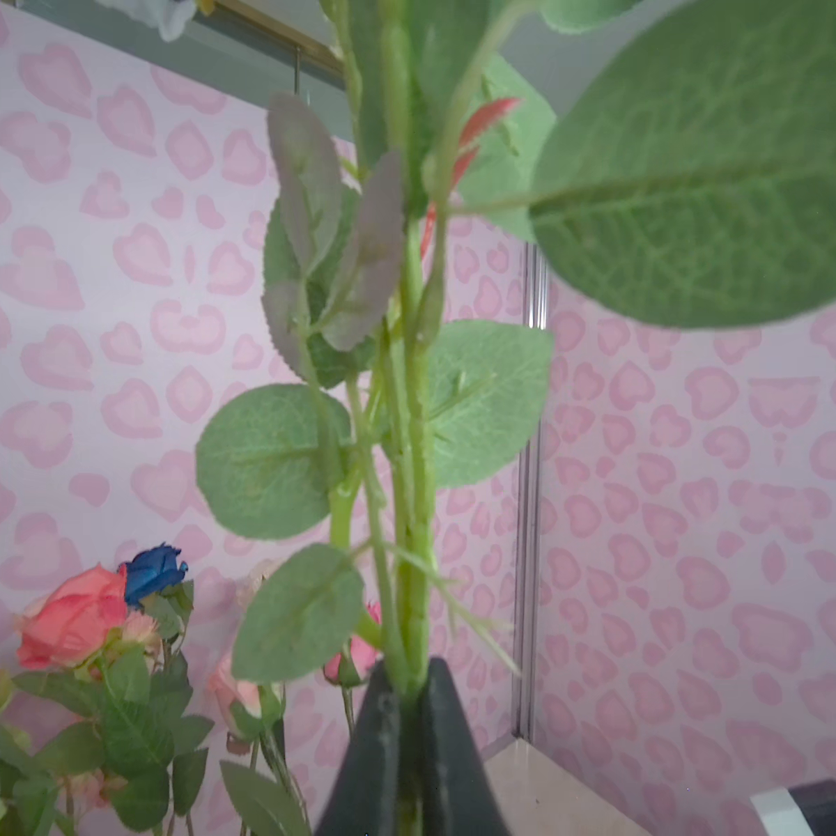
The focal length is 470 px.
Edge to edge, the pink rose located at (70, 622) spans 5 cm.
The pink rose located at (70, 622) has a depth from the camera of 31 cm.
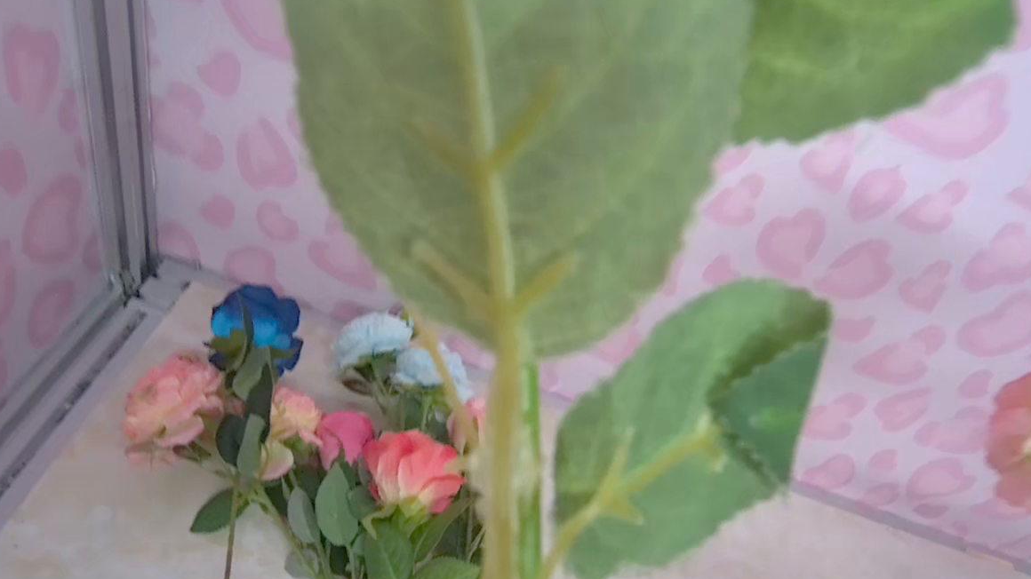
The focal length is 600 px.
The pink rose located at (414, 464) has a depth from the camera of 43 cm.
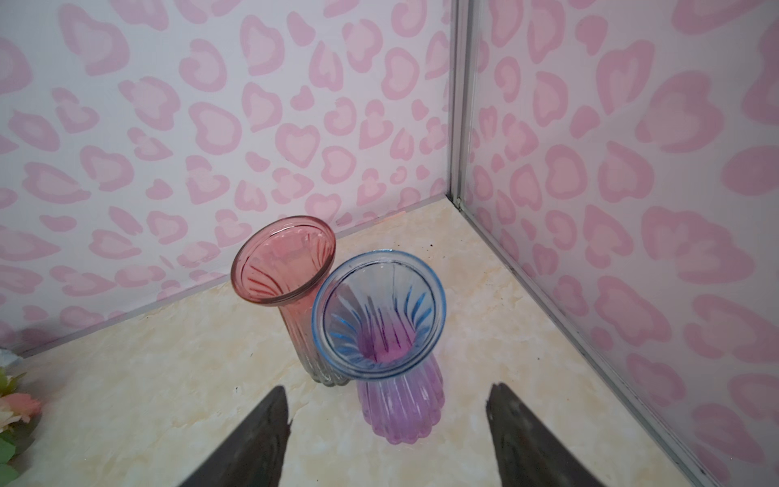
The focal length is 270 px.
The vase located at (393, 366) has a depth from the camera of 18 cm.
